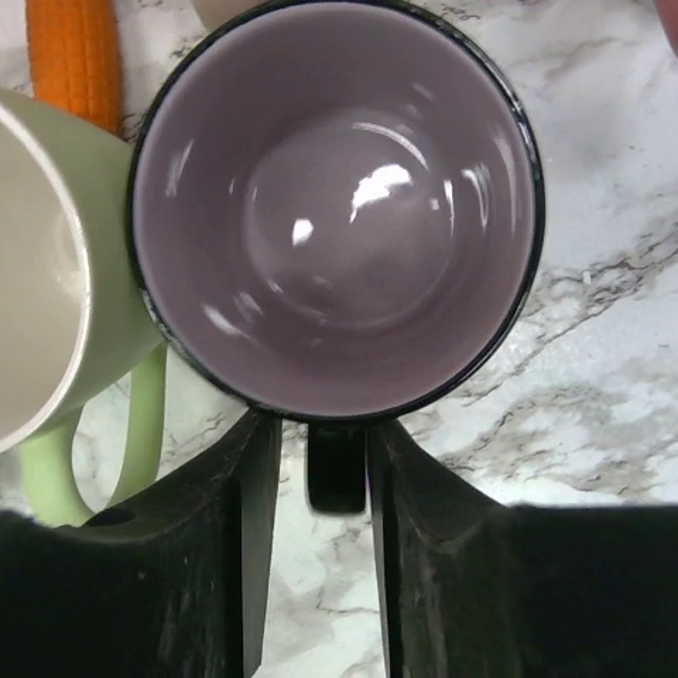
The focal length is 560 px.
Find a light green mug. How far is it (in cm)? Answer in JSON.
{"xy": [20, 317], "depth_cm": 17.2}
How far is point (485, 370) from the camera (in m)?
0.21
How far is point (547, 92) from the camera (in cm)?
18.6
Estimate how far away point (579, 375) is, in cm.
20.6
